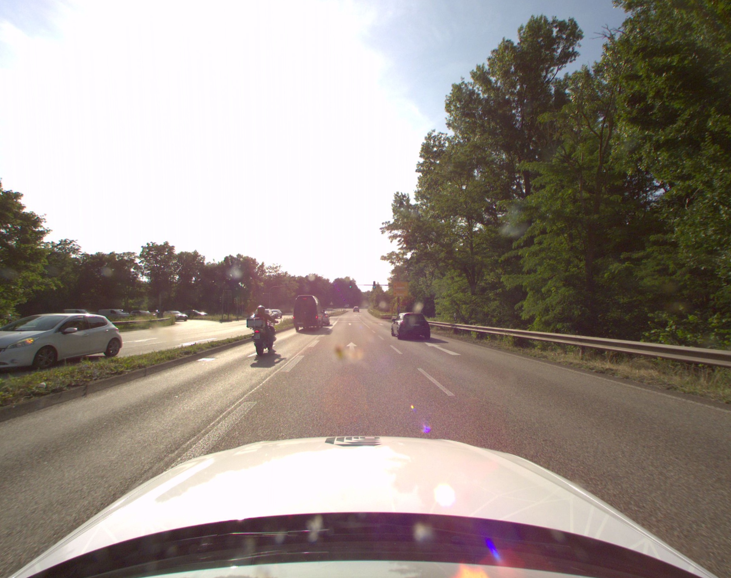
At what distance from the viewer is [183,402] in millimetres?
5505

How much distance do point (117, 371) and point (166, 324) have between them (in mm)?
30353

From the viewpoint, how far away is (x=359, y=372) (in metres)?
8.34

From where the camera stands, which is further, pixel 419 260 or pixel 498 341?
pixel 419 260

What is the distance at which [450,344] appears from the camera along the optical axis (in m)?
15.1

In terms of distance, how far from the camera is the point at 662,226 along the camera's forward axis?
85.7 ft

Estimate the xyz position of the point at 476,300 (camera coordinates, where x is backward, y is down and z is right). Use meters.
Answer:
(-29.10, 1.00, 9.38)

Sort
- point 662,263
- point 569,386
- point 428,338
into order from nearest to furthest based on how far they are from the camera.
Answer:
point 569,386, point 428,338, point 662,263

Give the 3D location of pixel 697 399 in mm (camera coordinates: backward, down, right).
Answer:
(-5684, 1811, 5426)

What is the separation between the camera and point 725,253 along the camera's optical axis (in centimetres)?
791

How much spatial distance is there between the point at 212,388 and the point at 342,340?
11259 millimetres

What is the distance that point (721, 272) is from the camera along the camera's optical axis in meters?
7.51

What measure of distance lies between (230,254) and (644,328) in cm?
7621

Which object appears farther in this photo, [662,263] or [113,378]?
[662,263]

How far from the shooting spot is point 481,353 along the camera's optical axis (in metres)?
12.0

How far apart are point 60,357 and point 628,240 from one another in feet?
114

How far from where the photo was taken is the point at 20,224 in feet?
64.9

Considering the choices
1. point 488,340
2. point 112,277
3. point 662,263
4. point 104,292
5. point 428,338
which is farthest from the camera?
point 104,292

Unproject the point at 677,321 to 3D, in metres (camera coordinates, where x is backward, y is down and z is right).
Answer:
(-9.78, 0.93, 8.66)

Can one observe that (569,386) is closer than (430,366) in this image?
Yes

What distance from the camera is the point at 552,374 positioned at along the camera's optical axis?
803cm

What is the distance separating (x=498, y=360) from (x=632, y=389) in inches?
160

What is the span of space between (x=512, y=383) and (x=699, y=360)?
3.36m
